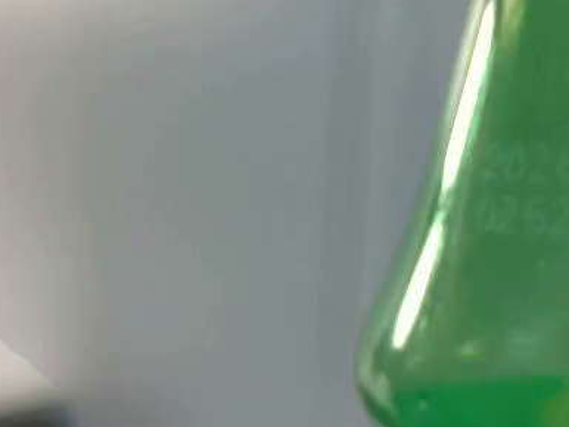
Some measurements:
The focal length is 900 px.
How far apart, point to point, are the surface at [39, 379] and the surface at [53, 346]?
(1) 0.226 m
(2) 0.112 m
(2) 0.112 m
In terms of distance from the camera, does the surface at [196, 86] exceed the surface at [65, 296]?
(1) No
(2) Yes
(1) No
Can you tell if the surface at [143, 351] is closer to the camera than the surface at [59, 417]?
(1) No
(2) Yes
(2) Yes
